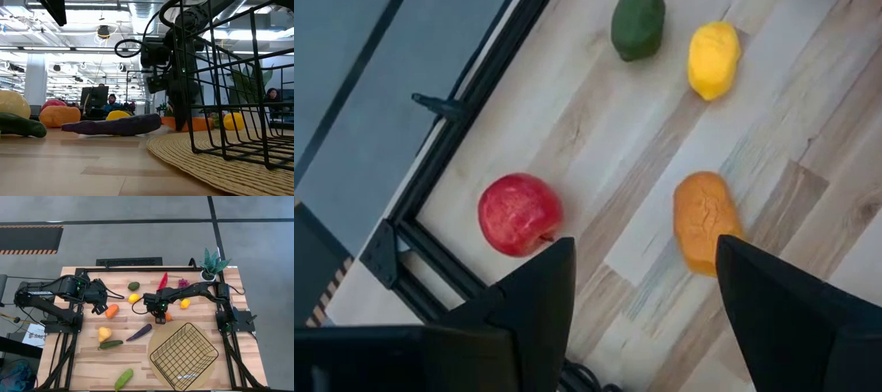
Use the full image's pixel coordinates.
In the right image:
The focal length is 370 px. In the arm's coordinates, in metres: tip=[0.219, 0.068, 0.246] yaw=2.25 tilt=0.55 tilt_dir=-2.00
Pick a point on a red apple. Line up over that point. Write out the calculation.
Red apple: at (519, 213)
Going straight down, the gripper lands at: (692, 246)
Gap right in the image ≈ -0.155 m
Gap up in the image ≈ 0.031 m
Image right, in the arm's axes = (cos(yaw), sin(yaw)) = (cos(2.25), sin(2.25)) = (-0.628, 0.778)
Image up, in the arm's axes = (-sin(yaw), cos(yaw)) = (-0.778, -0.628)
Move = gap right × image right + gap up × image up = -0.155 × (-0.628, 0.778) + 0.031 × (-0.778, -0.628) = (0.073, -0.140) m
Target = tip + move = (0.219, 0.068) + (0.073, -0.140) = (0.292, -0.072) m
Distance to move = √(0.073² + (-0.140)²) = 0.158 m
Already lined up (within 0.02 m)? 0.158 ≥ 0.02, so no
